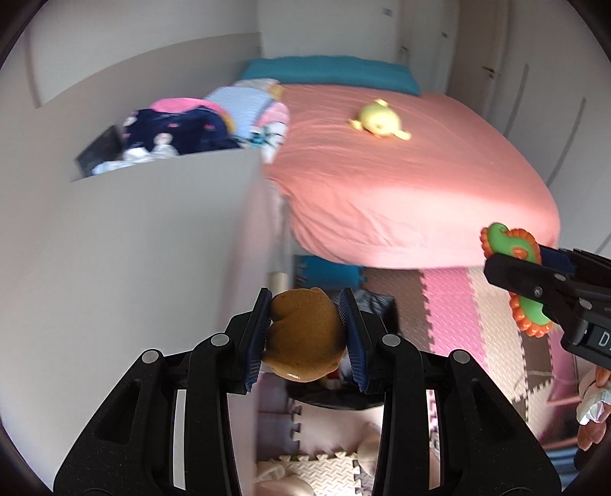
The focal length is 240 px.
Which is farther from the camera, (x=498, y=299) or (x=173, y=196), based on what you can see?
(x=498, y=299)

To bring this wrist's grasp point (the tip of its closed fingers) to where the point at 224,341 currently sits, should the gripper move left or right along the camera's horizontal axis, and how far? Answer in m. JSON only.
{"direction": "left", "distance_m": 0.029}

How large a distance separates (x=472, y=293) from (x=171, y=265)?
1243mm

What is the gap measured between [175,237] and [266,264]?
180 millimetres

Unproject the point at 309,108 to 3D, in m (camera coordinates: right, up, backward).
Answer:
(0.013, 0.731, -1.112)

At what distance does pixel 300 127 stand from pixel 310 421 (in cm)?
118.4

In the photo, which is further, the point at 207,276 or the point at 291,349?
the point at 207,276

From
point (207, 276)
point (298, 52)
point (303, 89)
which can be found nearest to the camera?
point (207, 276)

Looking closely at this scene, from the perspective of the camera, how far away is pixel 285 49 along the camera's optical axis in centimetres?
194.5

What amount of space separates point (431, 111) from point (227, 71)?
54.53 inches

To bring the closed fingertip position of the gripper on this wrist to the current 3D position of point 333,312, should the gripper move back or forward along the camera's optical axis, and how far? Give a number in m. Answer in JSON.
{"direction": "back", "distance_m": 0.025}

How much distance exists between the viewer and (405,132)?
3.047ft

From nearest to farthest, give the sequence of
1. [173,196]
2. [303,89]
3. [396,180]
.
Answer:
[173,196]
[396,180]
[303,89]

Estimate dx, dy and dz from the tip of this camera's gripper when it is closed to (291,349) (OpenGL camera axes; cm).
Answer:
(-0.6, -0.9, 3.9)

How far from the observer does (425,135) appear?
37.86 inches

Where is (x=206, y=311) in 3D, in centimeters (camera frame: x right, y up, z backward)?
(-8.0, -5.3, -17.1)

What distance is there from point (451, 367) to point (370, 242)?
0.834 metres

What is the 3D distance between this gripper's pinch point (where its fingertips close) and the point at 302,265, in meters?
0.963

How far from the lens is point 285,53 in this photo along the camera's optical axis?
1.997 m

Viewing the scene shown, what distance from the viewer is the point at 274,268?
0.546 metres

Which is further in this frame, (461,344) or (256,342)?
(461,344)

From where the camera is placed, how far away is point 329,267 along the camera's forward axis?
3.546ft

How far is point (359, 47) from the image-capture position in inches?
76.75

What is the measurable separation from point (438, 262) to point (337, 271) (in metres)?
0.476

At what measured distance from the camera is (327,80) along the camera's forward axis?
142.5cm

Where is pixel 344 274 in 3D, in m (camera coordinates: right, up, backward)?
(0.172, -0.133, -1.054)

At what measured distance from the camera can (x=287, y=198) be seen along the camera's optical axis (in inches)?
28.90
